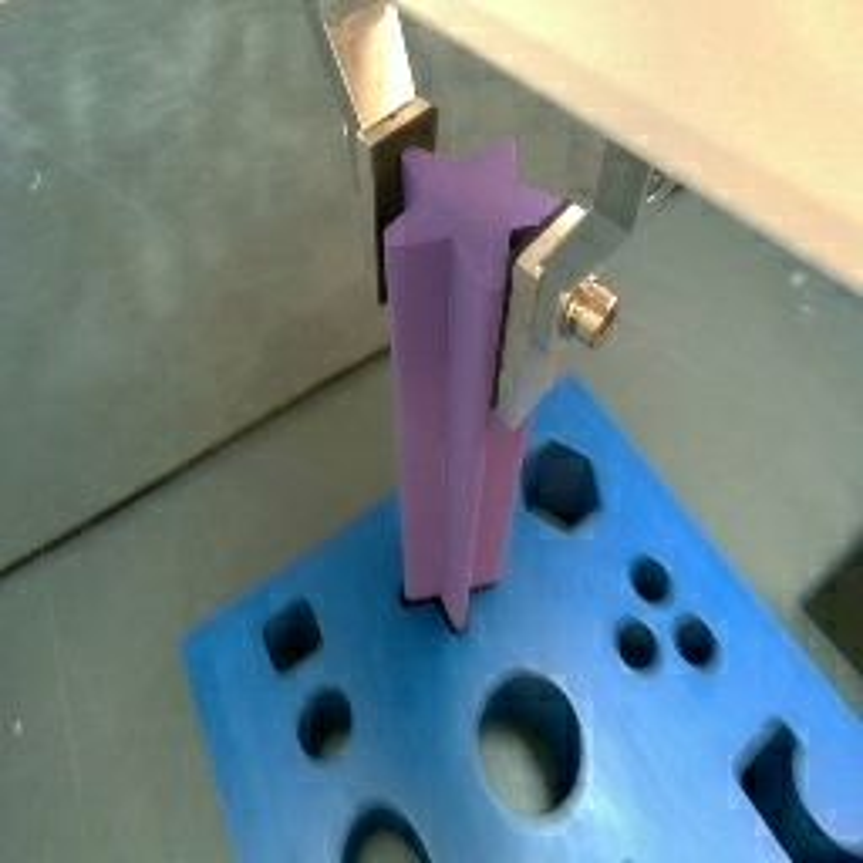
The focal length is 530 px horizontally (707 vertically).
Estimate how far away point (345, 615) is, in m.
0.23
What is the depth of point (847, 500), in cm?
32.4
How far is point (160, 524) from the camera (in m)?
0.31
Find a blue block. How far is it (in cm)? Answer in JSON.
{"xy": [675, 719], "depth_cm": 21.4}
